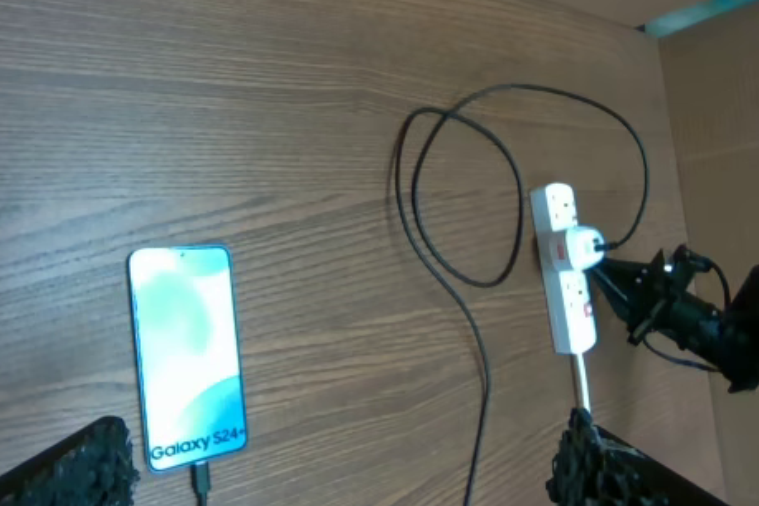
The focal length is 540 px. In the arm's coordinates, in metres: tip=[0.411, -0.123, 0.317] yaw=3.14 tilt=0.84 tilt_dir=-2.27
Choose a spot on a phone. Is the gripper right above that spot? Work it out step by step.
Phone: at (181, 281)
Going straight down, the gripper lands at: (69, 364)
Offset right in the image: about 0.069 m
Offset up in the image: about 0.059 m
Image right, in the arm's axes = (cos(yaw), sin(yaw)) = (cos(3.14), sin(3.14)) = (-1.000, 0.002)
Image up, in the arm's axes = (-sin(yaw), cos(yaw)) = (-0.002, -1.000)
Move = offset right * image right + offset up * image up = 0.069 * (-1.000, 0.002) + 0.059 * (-0.002, -1.000) = (-0.069, -0.059) m
New position = tip + move = (0.411, -0.123) + (-0.069, -0.059) = (0.342, -0.182) m
Distance to move = sqrt((-0.069)^2 + (-0.059)^2) = 0.091 m
Lined up (within 0.02 m)? 0.091 >= 0.02, so no
